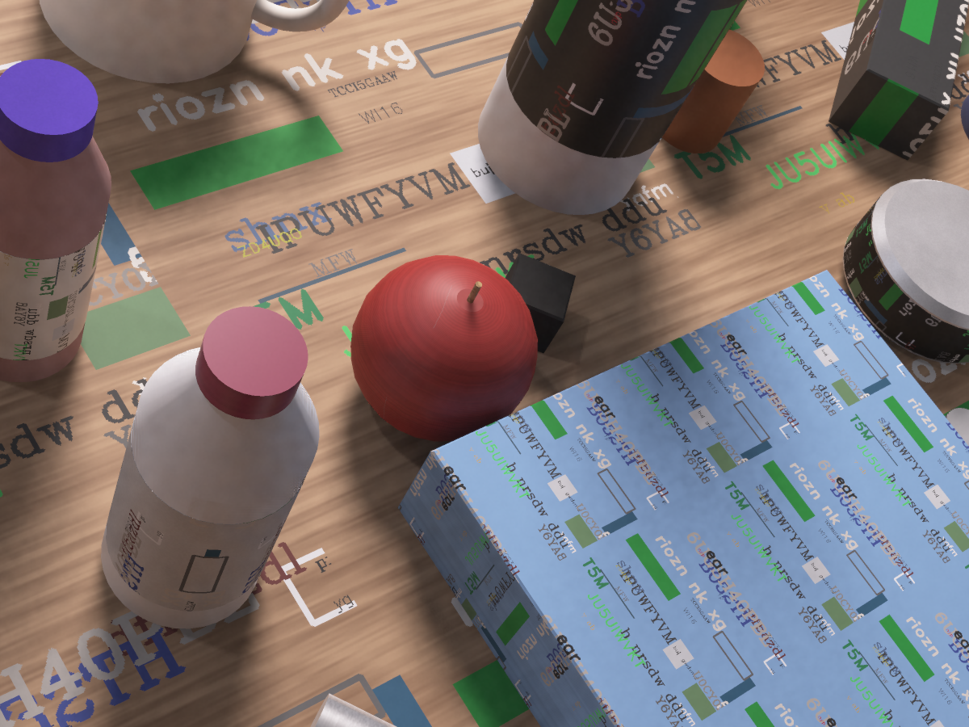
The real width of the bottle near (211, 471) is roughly 2 inches.
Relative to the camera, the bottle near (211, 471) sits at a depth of 18 inches.
